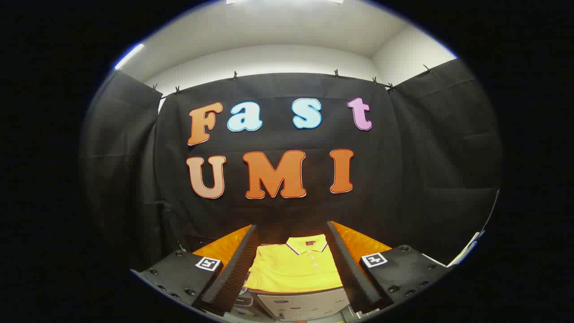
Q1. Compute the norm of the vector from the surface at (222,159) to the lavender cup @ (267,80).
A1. I can't find the lavender cup in this picture.

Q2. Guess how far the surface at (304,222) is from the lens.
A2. ~89.3 cm.

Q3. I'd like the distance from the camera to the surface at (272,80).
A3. ~90.5 cm.

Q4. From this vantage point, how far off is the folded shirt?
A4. ~36.8 cm.

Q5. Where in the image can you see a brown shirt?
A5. I can't answer that: there isn't a brown shirt in the photo.

